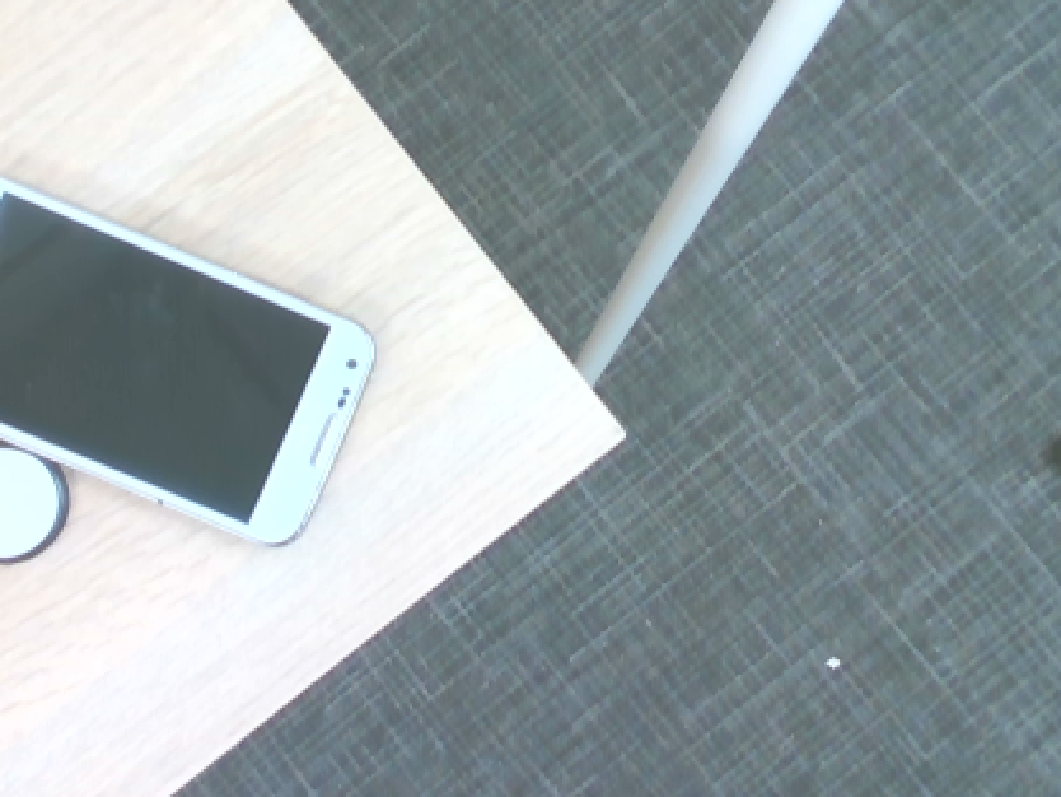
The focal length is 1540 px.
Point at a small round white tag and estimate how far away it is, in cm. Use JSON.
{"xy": [3, 500], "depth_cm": 43.2}
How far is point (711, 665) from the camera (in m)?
1.169
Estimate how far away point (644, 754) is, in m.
1.167
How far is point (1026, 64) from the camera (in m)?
1.194
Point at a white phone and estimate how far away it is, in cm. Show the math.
Pixel: (133, 357)
Edge pixels: (81, 469), (172, 247)
Size in pixels = √((172 − 81)² + (469 − 247)²) = 240 px
Actual size ≈ 6.7 cm
Distance from the camera = focal length × actual size / size in pixels = 1540 × 6.7 / 240 = 43.0 cm
